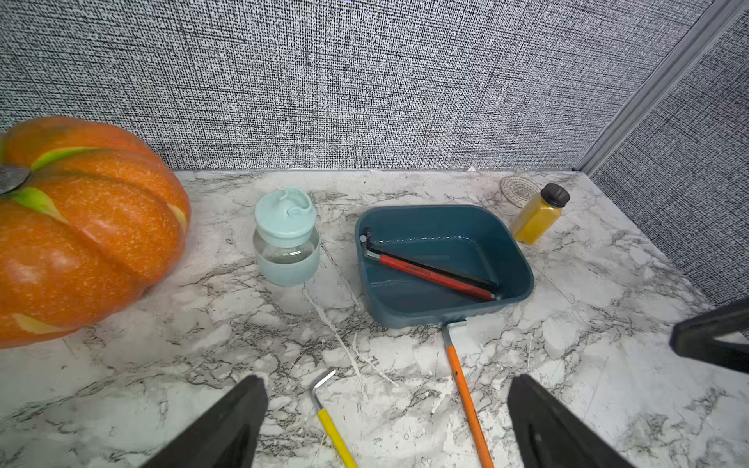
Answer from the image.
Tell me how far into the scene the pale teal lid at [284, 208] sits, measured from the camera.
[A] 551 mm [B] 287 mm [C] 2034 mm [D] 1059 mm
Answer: [B]
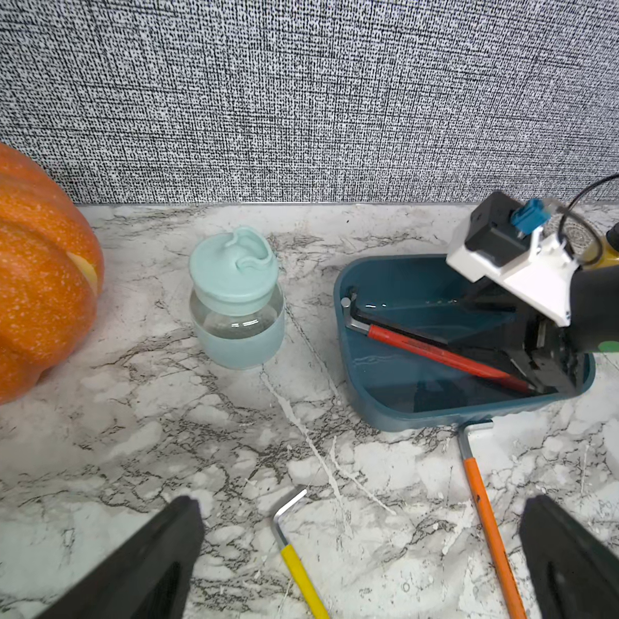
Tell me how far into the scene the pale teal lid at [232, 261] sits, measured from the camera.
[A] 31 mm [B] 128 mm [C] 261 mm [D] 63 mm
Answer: [C]
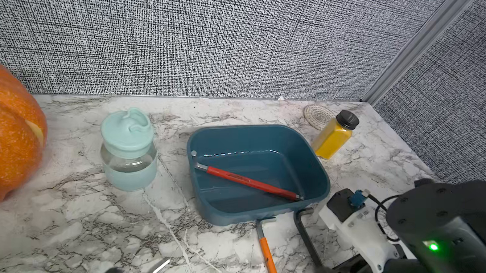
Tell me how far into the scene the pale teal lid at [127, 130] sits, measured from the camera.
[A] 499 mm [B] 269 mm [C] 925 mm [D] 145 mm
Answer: [B]
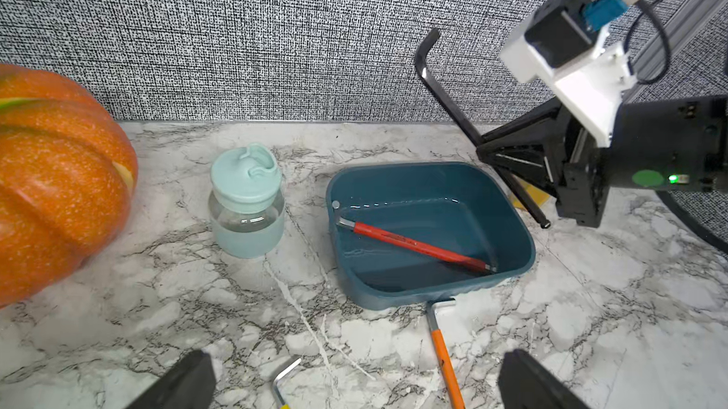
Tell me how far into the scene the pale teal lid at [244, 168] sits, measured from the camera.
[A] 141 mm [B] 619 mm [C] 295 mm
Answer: [C]
